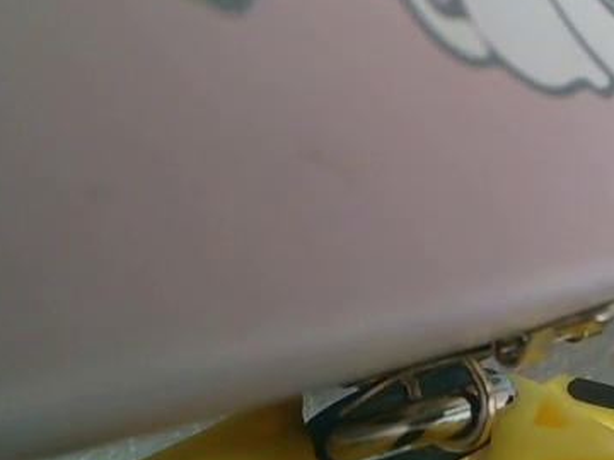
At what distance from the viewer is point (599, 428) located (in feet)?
0.25

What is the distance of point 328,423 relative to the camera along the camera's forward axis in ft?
0.27

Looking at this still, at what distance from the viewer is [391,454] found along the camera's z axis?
0.255 feet

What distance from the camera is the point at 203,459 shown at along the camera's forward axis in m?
0.08

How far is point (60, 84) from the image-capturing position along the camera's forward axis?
0.04m

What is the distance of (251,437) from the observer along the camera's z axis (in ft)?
0.26

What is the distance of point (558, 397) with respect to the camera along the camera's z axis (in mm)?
84

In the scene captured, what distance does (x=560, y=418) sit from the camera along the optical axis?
8.0cm
